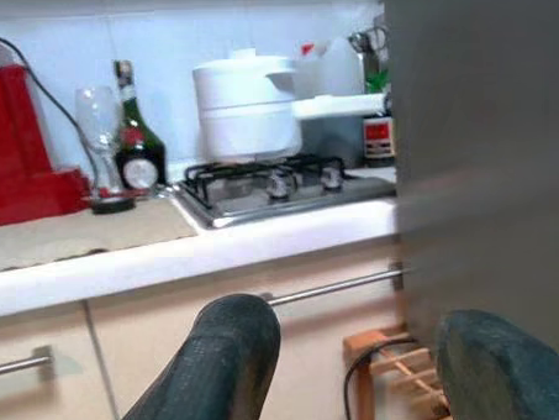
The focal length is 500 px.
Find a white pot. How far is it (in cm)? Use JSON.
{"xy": [251, 110], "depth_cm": 82.6}
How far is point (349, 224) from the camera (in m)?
0.585
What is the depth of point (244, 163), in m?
0.867
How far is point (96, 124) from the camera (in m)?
0.873
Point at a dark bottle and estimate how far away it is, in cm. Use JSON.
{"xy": [141, 158], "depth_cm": 91.1}
